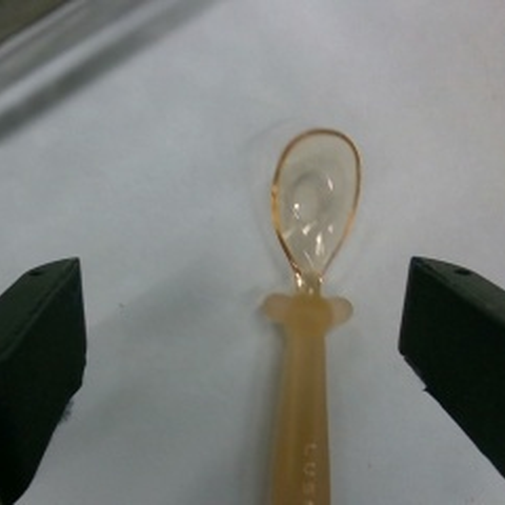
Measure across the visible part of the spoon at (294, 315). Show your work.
True span ≈ 2.5 cm
Opposite edges: (267, 314), (343, 319)
Span in pixels = sqrt((343 - 267)^2 + (319 - 314)^2) = 76 px
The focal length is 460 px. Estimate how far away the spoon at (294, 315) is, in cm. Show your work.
Depth = focal length * true span / span in pixels = 460 * 2.5 / 76 = 15.1 cm
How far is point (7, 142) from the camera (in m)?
0.14
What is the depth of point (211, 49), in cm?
15.1
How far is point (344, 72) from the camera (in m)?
0.15
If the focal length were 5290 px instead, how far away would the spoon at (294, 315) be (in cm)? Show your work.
Depth = focal length * true span / span in pixels = 5290 * 2.5 / 76 = 174.0 cm
